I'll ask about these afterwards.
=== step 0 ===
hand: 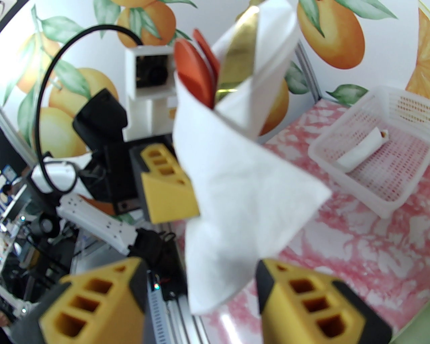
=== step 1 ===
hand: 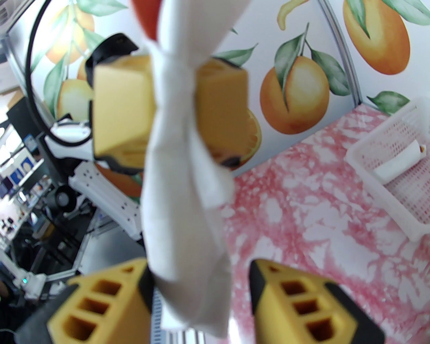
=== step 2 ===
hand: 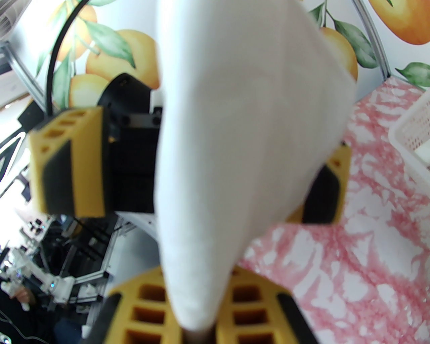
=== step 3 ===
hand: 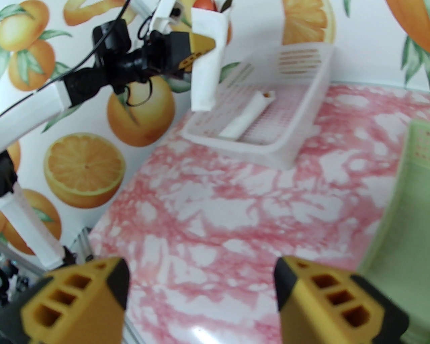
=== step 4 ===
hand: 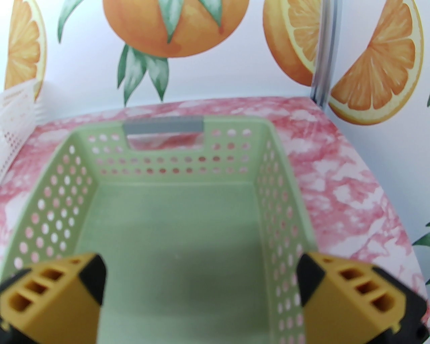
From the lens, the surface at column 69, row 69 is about 37.1cm away.
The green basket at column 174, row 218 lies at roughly 22.3cm from the camera.
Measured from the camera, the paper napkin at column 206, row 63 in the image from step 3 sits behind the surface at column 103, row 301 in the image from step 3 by 24.2cm.
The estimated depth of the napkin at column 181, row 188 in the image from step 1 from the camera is 7.0cm.
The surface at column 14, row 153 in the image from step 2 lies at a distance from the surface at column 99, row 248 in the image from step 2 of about 245.9cm.
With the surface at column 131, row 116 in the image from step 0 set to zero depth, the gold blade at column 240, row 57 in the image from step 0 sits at -10.7cm.
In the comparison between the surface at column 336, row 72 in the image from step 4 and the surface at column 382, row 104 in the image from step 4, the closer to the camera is the surface at column 382, row 104 in the image from step 4.
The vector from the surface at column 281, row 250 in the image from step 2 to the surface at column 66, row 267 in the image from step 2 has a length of 334.7cm.
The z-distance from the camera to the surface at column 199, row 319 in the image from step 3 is 29.2cm.
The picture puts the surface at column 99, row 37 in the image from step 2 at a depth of 50.8cm.
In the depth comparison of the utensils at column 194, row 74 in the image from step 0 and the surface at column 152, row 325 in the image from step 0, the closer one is the utensils at column 194, row 74 in the image from step 0.
